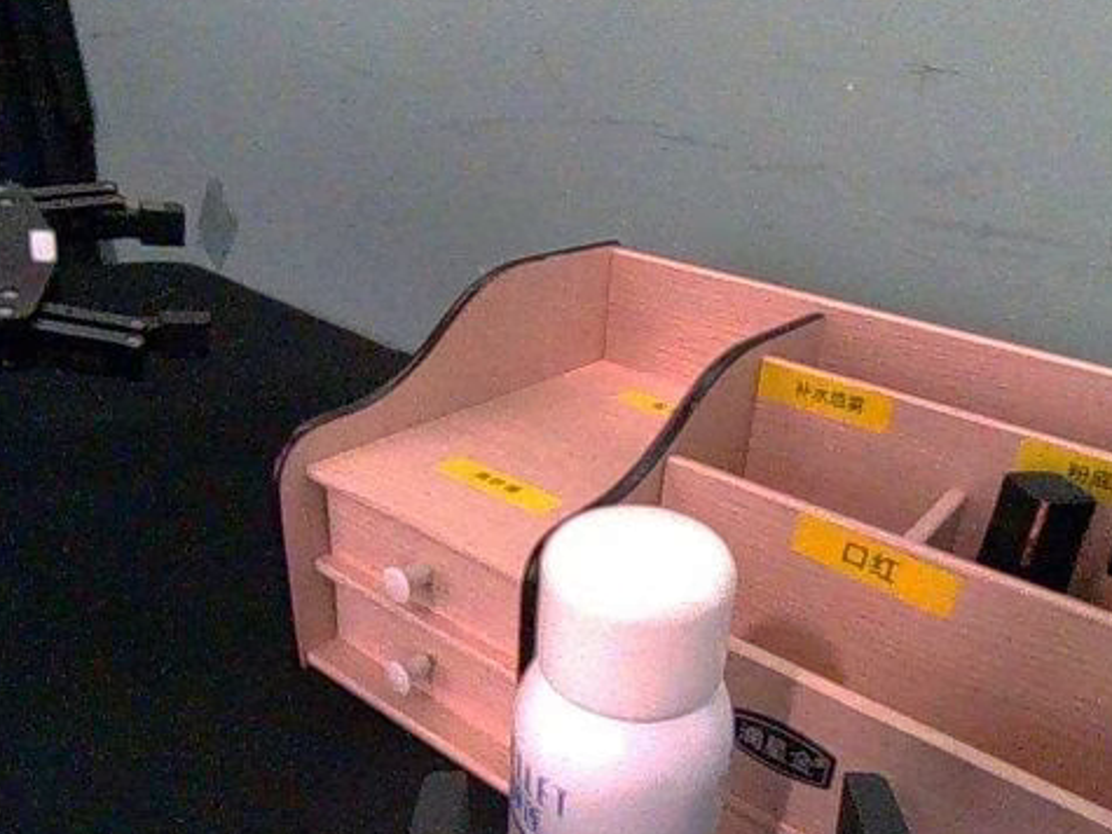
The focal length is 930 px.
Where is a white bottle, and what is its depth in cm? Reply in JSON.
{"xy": [614, 746], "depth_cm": 16.5}
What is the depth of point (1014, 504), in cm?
26.3
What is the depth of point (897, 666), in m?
0.27
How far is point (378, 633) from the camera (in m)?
0.34
